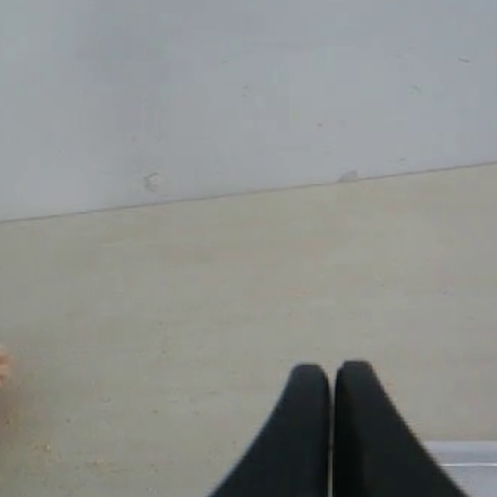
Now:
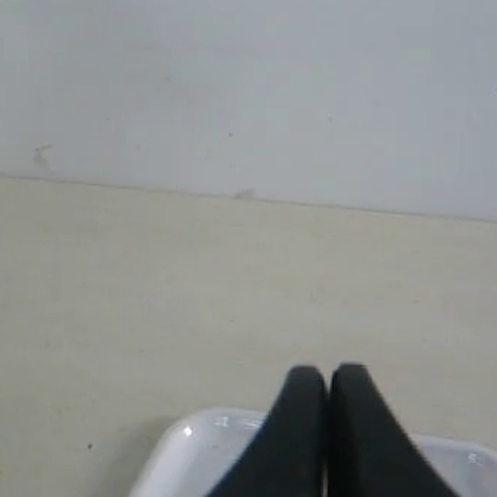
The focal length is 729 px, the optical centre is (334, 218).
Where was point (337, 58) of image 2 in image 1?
[411, 27]
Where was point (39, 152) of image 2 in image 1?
[145, 179]
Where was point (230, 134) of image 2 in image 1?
[320, 124]
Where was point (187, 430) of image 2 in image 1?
hidden
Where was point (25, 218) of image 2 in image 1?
[152, 251]
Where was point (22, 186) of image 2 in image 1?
[140, 212]
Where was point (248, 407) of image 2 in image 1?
hidden
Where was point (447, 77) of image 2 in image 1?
out of view
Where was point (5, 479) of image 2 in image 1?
out of view
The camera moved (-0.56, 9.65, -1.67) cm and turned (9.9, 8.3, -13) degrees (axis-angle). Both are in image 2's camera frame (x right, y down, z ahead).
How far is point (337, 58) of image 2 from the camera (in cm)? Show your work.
Same point in image 1: (411, 27)
Lens distortion: small
Corrected for the turn = (411, 27) rotated by (-9.9, -8.3, 13) degrees = (331, 167)
Disparity in y = 167 - 58 = 109 px
Pixels from centre = 167 - 218 = -51 px
Depth = (focal length * move down - pixels from centre * move ahead) / disparity = (729 * 9.65 - (-51) * (-1.67)) / 109 = (7034.85 - 85.17) / 109 = 6949.68 / 109 = 63.8 cm
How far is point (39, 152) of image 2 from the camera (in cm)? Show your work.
Same point in image 1: (145, 179)
Lens distortion: small
Corrected for the turn = (145, 179) rotated by (-9.9, -8.3, 13) degrees = (28, 250)
Disparity in y = 250 - 152 = 98 px
Pixels from centre = 250 - 218 = 32 px
Depth = (focal length * move down - pixels from centre * move ahead) / disparity = (729 * 9.65 - 32 * (-1.67)) / 98 = (7034.85 - (-53.44)) / 98 = 7088.29 / 98 = 72.3 cm
